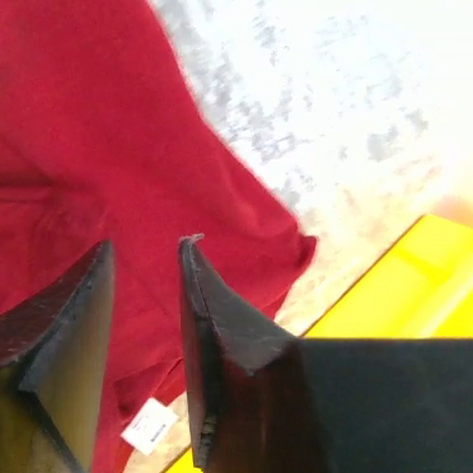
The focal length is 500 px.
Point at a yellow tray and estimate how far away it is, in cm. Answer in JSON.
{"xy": [439, 285], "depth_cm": 33.4}
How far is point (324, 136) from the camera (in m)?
0.280
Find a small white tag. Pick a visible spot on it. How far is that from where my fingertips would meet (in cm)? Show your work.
Where the fingertips would meet: pixel (144, 252), depth ≈ 14.9 cm
Small white tag: pixel (154, 418), depth ≈ 27.3 cm
Ahead = object depth − fingertip depth = 27.3 − 14.9 = 12.4 cm
Right of the fingertips ≈ 0.1 cm
Down from the fingertips ≈ 10.7 cm
Total distance = √(ahead² + right² + down²) = √(12.4² + 0.1² + 10.7²) = 16.4 cm
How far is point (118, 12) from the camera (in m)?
0.163
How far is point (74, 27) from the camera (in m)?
0.160
